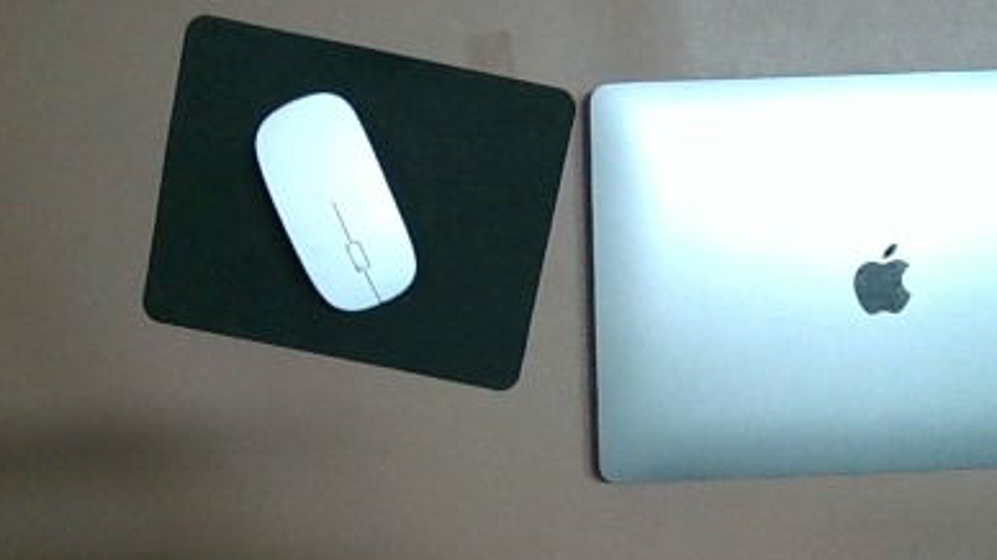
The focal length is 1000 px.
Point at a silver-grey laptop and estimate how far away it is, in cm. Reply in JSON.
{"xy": [864, 273], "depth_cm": 52.7}
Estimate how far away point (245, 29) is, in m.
0.512
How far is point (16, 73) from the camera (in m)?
0.515
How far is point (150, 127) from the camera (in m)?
0.520
